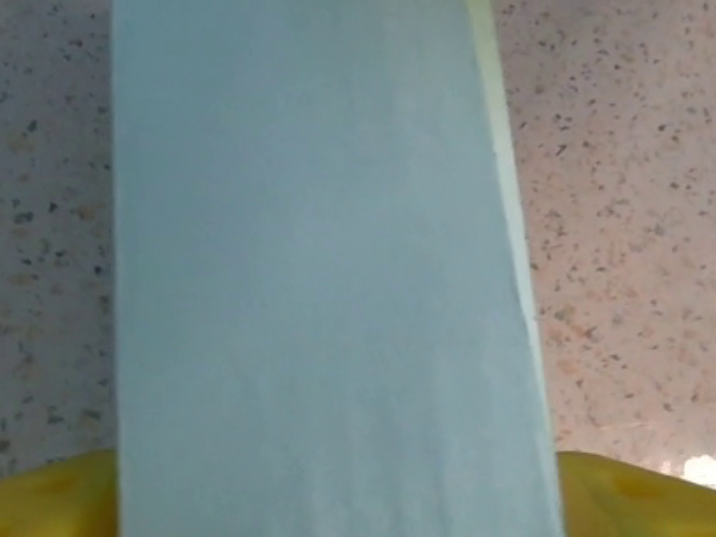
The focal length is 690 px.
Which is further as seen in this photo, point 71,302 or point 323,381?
point 71,302

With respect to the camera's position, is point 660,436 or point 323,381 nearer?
point 323,381

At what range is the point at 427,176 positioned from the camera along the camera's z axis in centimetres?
7.5

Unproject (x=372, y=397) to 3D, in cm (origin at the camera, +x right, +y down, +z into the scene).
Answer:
(0.1, 1.3, 7.0)

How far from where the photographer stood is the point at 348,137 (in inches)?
2.92

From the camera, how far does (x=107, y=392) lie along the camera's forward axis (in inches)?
6.59

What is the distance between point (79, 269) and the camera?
0.578 feet

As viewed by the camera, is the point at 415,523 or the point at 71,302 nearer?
the point at 415,523

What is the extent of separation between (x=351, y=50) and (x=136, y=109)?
25 millimetres

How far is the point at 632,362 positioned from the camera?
0.19 meters

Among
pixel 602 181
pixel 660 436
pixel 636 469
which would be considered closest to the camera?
pixel 636 469

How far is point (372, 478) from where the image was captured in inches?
2.69

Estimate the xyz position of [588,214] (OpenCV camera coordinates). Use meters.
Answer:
(0.070, -0.016, 0.208)

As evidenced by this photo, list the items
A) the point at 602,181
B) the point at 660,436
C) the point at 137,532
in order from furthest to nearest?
the point at 602,181, the point at 660,436, the point at 137,532

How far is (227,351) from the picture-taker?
2.73 inches

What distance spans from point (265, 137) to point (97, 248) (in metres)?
0.12

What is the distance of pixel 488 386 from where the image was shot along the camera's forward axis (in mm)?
71

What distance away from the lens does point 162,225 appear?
0.07 m

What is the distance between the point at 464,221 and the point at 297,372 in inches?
0.95

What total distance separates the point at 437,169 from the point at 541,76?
166mm

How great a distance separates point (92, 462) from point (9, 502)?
12mm

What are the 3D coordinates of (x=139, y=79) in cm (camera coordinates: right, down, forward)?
(-2.4, -2.1, 7.4)
